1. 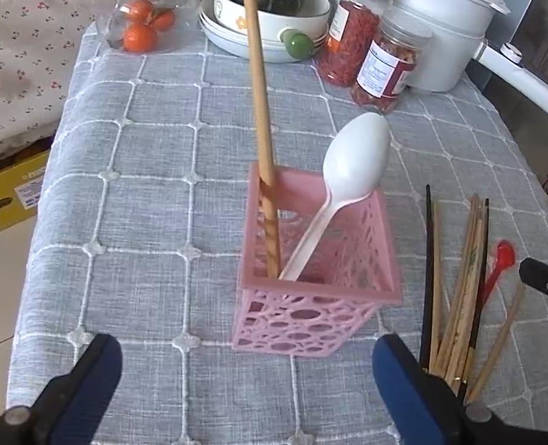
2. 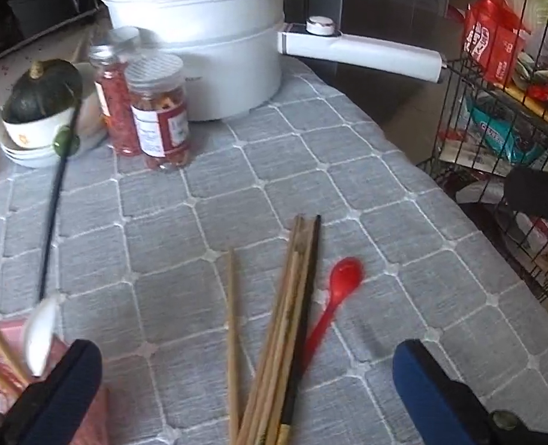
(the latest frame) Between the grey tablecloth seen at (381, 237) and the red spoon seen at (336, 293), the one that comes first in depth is the red spoon.
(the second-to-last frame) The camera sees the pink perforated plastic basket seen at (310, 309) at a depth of eighteen centimetres.
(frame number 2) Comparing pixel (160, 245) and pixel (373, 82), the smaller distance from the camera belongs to pixel (160, 245).
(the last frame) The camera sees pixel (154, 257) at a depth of thirty-two centimetres.
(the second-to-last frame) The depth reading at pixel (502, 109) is eighty-four centimetres.
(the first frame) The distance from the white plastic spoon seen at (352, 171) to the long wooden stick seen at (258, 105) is six centimetres.
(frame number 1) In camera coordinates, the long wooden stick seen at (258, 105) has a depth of seventeen centimetres.
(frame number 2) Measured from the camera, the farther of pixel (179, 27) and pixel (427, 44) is pixel (427, 44).
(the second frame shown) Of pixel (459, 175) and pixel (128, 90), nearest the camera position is pixel (128, 90).
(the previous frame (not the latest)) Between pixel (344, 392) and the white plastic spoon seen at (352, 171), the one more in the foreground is the white plastic spoon seen at (352, 171).
